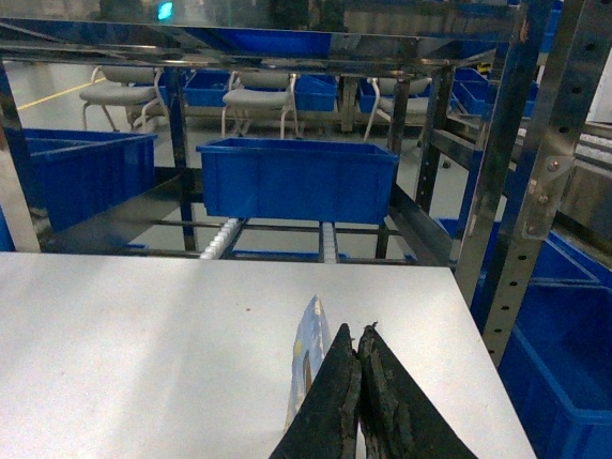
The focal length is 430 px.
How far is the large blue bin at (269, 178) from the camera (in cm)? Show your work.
Physical size ≈ 44.8 cm
Edge pixels: (203, 176), (390, 184)
Size in the image = √((390 − 203)² + (184 − 176)²) = 187 px
Distance = focal length × physical size ÷ size in the image = 430 × 44.8 ÷ 187 = 103.0 cm
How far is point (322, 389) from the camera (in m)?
0.08
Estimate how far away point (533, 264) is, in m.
0.65
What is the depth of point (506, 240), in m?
0.64
